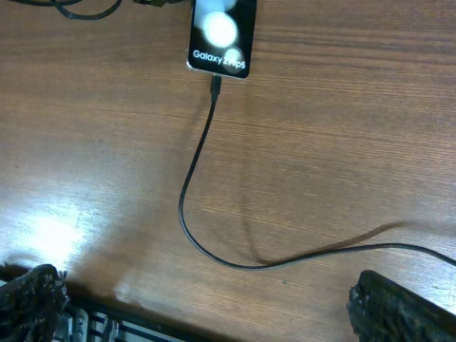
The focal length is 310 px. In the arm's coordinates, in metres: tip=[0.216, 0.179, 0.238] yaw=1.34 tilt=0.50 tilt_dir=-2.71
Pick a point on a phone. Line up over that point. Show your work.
Phone: at (219, 48)
Going straight down, the gripper lands at: (285, 195)
Gap right in the image ~ -0.071 m
Gap up in the image ~ 0.159 m
Image right, in the arm's axes = (cos(yaw), sin(yaw)) = (cos(1.34), sin(1.34)) = (0.229, 0.973)
Image up, in the arm's axes = (-sin(yaw), cos(yaw)) = (-0.973, 0.229)
Move = gap right * image right + gap up * image up = -0.071 * (0.229, 0.973) + 0.159 * (-0.973, 0.229) = (-0.171, -0.033) m
Target = tip + move = (0.216, 0.179) + (-0.171, -0.033) = (0.045, 0.146) m
Distance to move = sqrt((-0.171)**2 + (-0.033)**2) = 0.174 m
Lined up before moving (within 0.02 m)? 0.174 >= 0.02, so no
